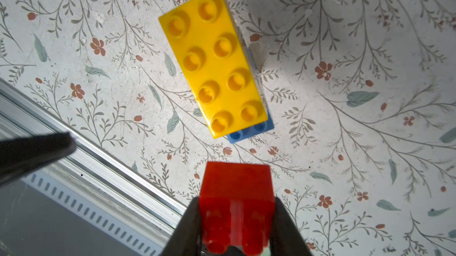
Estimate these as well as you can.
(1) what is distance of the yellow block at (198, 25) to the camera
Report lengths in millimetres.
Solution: Roughly 87 mm.
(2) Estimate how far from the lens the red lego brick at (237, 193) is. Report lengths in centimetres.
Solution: Roughly 8 cm.
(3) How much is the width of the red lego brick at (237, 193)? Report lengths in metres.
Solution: Roughly 0.03 m.
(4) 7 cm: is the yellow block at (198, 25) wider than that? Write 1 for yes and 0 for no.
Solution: 0
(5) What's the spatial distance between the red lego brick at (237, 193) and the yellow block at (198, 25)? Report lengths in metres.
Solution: Roughly 0.07 m.
